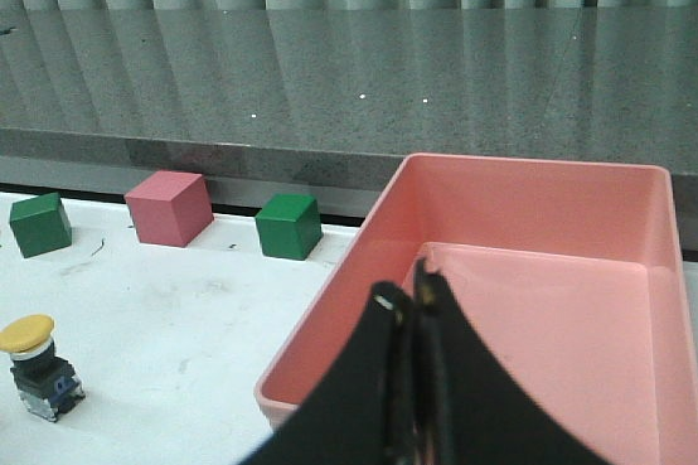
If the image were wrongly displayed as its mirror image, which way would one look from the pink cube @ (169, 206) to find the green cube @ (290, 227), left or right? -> Left
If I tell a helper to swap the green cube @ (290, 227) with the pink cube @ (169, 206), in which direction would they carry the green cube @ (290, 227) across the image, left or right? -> Left
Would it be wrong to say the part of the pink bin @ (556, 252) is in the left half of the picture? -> Yes
